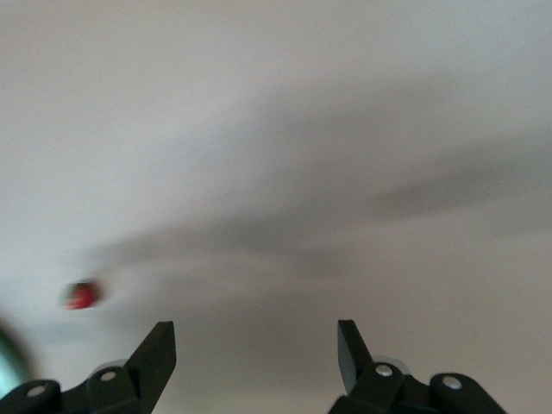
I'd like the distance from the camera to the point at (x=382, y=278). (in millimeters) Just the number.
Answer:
268
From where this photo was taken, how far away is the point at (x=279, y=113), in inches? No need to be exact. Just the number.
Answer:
10
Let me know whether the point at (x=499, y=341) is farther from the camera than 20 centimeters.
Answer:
yes
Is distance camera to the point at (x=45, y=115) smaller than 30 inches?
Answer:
yes
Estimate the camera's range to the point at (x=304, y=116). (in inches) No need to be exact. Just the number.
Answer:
9
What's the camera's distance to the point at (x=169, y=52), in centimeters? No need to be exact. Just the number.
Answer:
25
